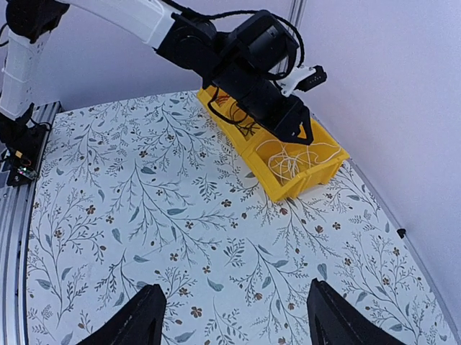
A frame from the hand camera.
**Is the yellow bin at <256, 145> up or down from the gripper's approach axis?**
Down

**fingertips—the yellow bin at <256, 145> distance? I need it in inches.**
Around 15.3 inches

